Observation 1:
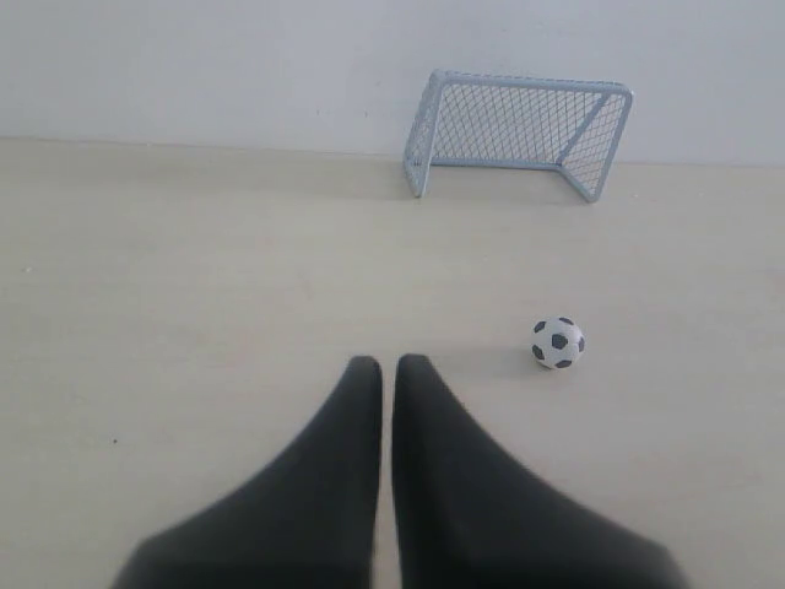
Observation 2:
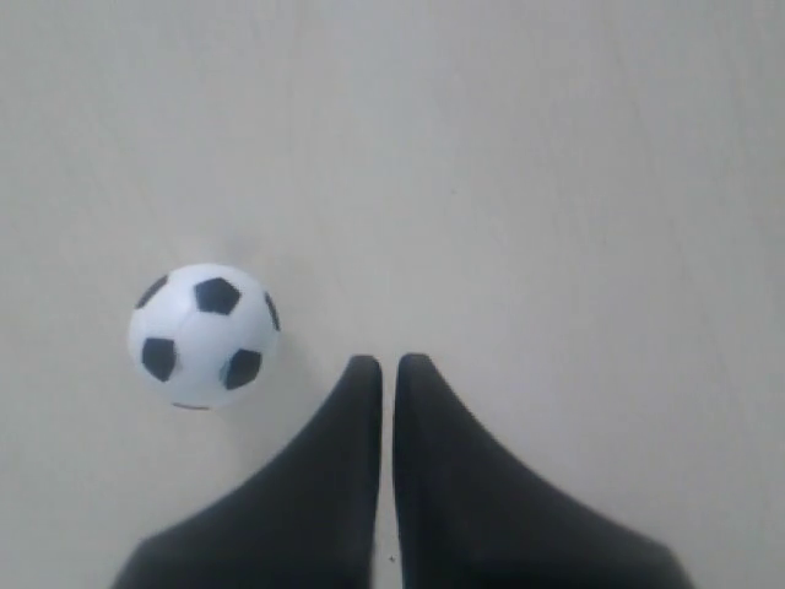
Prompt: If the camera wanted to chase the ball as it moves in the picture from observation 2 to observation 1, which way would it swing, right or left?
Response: Right

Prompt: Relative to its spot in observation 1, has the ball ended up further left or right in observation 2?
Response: Left

